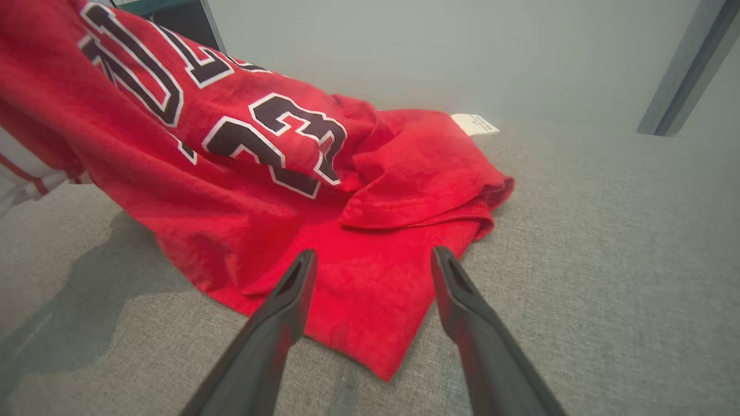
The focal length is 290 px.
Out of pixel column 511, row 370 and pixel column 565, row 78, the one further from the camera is pixel column 565, row 78.
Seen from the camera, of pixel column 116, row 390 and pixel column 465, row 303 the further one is pixel column 116, row 390.
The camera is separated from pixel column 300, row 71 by 71 cm.
